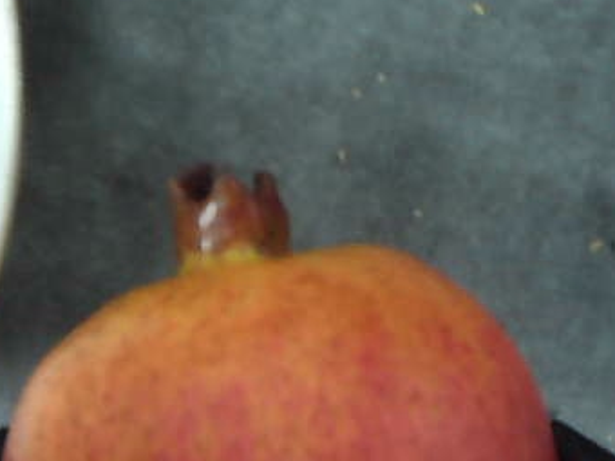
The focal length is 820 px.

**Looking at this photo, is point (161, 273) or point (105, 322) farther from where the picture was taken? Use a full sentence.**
Of the pair point (161, 273) and point (105, 322), the one farther out is point (161, 273).

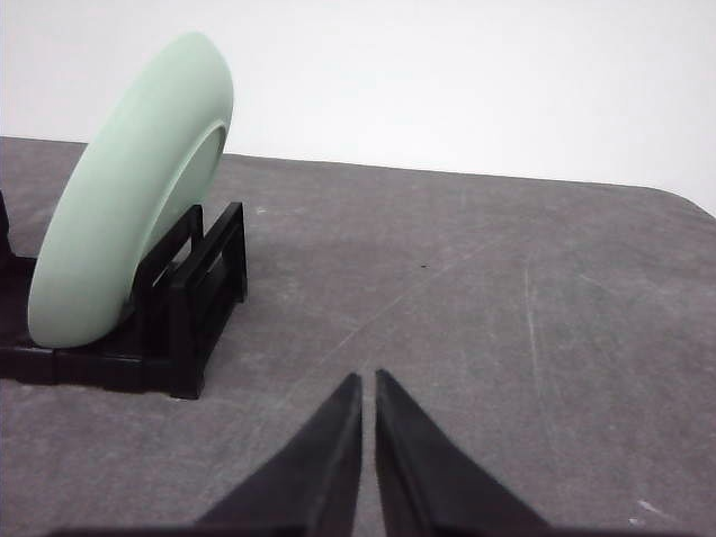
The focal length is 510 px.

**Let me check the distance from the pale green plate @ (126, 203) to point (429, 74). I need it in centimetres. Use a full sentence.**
Measured point to point, the pale green plate @ (126, 203) and point (429, 74) are 52.1 centimetres apart.

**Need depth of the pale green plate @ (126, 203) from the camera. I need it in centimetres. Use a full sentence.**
The pale green plate @ (126, 203) sits 22.6 centimetres from the camera.

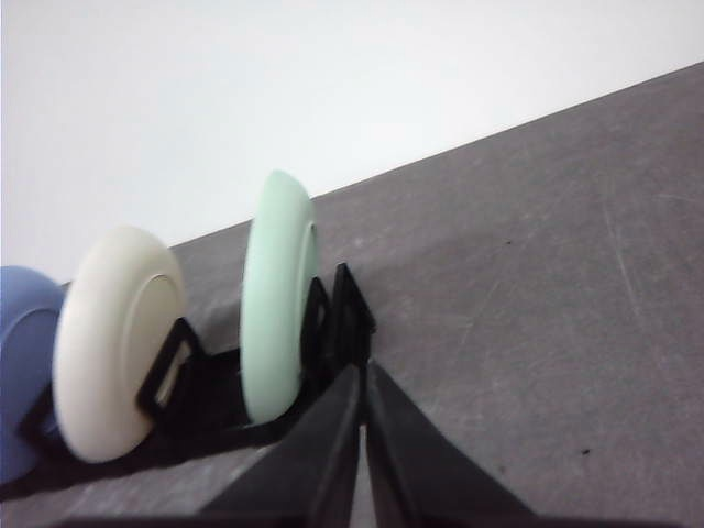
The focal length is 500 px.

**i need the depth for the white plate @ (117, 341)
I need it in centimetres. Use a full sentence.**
The white plate @ (117, 341) sits 36.5 centimetres from the camera.

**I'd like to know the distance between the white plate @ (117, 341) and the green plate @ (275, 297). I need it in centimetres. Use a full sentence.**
The distance from the white plate @ (117, 341) to the green plate @ (275, 297) is 14.3 centimetres.

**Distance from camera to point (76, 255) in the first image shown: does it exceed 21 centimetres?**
no

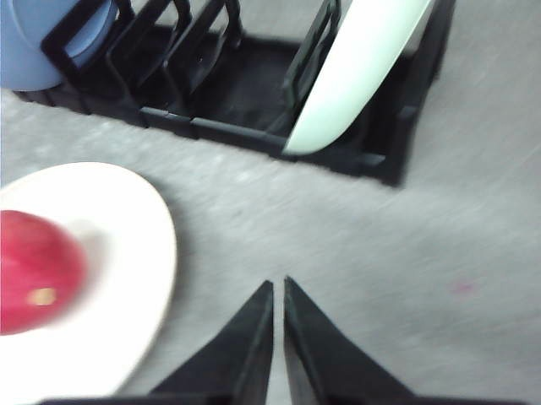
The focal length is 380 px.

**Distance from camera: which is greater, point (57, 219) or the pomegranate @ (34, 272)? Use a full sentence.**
Seen from the camera, of point (57, 219) and the pomegranate @ (34, 272) the further one is point (57, 219).

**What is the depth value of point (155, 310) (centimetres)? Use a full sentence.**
The distance from the camera to point (155, 310) is 24.1 centimetres.

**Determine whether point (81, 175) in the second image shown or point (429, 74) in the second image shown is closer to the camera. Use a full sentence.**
Point (81, 175) in the second image shown and point (429, 74) in the second image shown differ in depth, and the closer of them is point (81, 175) in the second image shown.

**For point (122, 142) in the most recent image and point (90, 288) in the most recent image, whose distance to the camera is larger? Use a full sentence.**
When point (122, 142) in the most recent image and point (90, 288) in the most recent image are compared by camera distance, the farther is point (122, 142) in the most recent image.

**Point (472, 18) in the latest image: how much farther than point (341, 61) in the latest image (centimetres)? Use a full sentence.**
The additional distance from the camera to point (472, 18) in the latest image, beyond point (341, 61) in the latest image, is 18.2 centimetres.

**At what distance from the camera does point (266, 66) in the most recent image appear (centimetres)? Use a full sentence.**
The z-distance from the camera to point (266, 66) in the most recent image is 34.8 centimetres.

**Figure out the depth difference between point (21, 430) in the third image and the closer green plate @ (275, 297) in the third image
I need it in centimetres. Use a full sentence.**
Depth-wise, point (21, 430) in the third image exceeds the green plate @ (275, 297) in the third image by 11.8 centimetres.

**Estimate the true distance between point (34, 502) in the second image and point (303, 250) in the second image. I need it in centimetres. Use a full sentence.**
Point (303, 250) in the second image lies at a distance from point (34, 502) in the second image of about 28.6 centimetres.

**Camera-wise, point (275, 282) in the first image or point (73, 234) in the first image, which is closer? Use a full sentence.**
Between point (275, 282) in the first image and point (73, 234) in the first image, the one that comes first in depth is point (275, 282) in the first image.

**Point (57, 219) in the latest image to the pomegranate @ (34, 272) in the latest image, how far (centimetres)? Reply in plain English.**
Straight-line distance, point (57, 219) in the latest image to the pomegranate @ (34, 272) in the latest image: 10.7 centimetres.

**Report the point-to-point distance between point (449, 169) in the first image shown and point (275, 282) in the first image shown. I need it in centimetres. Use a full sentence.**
The distance of point (449, 169) in the first image shown from point (275, 282) in the first image shown is about 6.0 centimetres.

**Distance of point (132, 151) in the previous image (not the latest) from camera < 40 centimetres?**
no

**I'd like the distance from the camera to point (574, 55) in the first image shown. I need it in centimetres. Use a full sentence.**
Point (574, 55) in the first image shown is at a depth of 14.0 centimetres.

